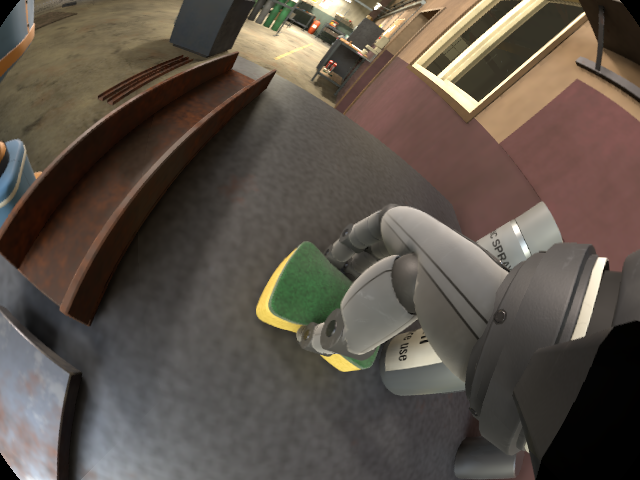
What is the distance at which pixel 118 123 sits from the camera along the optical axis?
4.94 inches

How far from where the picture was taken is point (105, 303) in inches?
3.87

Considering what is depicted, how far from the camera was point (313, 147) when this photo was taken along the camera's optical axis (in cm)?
30.9

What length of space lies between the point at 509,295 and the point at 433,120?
1.094m

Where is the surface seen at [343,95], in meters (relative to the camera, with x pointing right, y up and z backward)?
(0.373, 2.295, -3.177)

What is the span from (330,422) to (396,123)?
1387mm

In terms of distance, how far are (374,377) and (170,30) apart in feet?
15.594

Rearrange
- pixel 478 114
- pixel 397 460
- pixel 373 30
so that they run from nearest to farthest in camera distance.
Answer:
pixel 397 460 → pixel 478 114 → pixel 373 30

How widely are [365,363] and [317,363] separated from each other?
0.129 ft

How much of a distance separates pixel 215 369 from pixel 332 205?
0.207m

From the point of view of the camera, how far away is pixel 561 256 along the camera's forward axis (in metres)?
0.034

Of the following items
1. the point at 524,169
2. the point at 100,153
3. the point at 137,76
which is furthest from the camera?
the point at 137,76

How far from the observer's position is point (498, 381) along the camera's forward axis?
0.033 metres

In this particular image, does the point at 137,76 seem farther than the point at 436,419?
Yes

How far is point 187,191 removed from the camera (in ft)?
0.560

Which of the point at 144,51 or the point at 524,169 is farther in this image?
the point at 144,51

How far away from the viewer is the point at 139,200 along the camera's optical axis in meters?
0.114

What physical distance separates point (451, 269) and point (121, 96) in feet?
7.817

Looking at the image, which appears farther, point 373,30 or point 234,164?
point 373,30

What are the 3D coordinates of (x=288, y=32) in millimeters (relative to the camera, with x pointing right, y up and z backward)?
(-1042, 6866, -5447)

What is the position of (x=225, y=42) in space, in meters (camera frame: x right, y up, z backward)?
(-1.320, 2.758, -2.211)

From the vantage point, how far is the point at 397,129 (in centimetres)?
113.5

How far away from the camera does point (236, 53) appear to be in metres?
0.268
